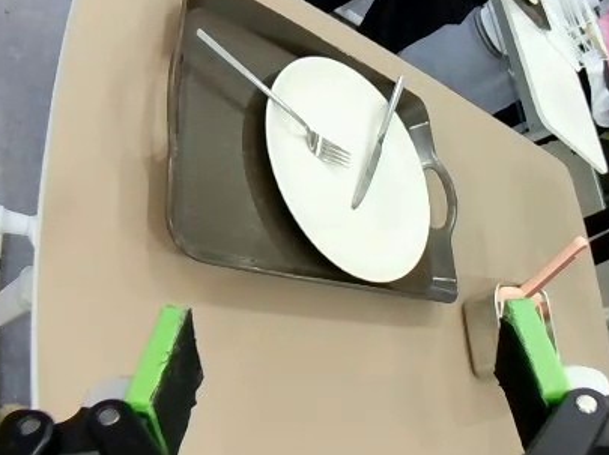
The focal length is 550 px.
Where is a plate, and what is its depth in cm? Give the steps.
Position in the image: (376, 241)
Edge pixels: (300, 59), (395, 280)
Apparent span = sqrt((395 - 300)**2 + (280 - 59)**2) = 241 px
Real span ~ 25.2 cm
Depth = focal length * real span / apparent span = 550 * 25.2 / 241 = 57.5 cm
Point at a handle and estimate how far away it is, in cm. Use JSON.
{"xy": [229, 59], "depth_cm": 48.2}
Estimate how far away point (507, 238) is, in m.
0.853
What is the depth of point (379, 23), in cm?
135.8
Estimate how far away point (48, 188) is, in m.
0.346
